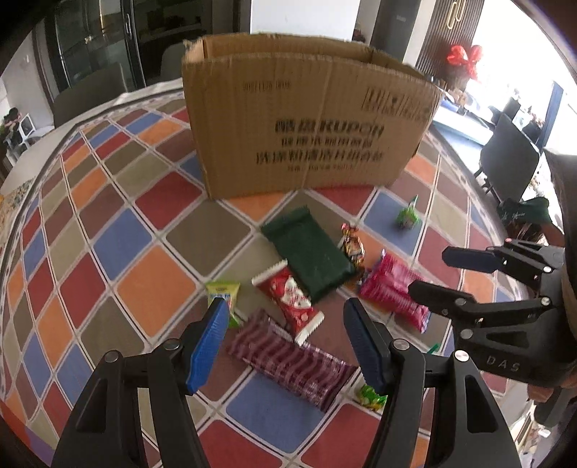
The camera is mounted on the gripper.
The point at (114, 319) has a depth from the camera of 155 millimetres.
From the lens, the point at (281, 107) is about 141 millimetres away.
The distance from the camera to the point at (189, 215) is 215 millimetres.
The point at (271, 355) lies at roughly 152 millimetres from the camera.
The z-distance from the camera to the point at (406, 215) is 213 millimetres.
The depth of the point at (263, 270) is 194 millimetres.
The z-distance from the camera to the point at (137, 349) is 146 millimetres.
